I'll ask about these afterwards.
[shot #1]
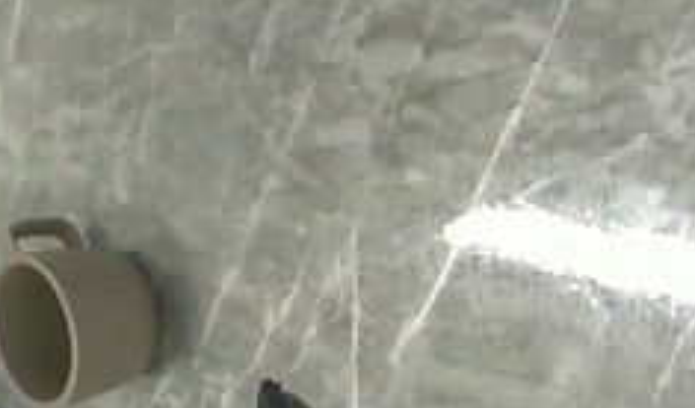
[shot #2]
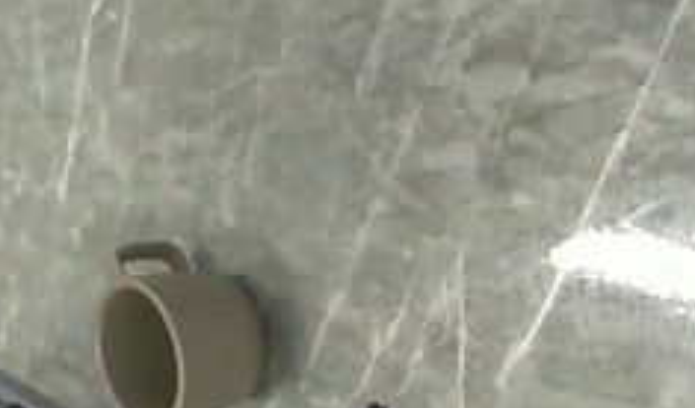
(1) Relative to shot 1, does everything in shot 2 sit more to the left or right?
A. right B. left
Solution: A
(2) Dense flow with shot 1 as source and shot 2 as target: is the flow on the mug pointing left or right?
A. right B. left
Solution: A
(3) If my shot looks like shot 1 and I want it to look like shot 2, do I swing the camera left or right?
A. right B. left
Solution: B
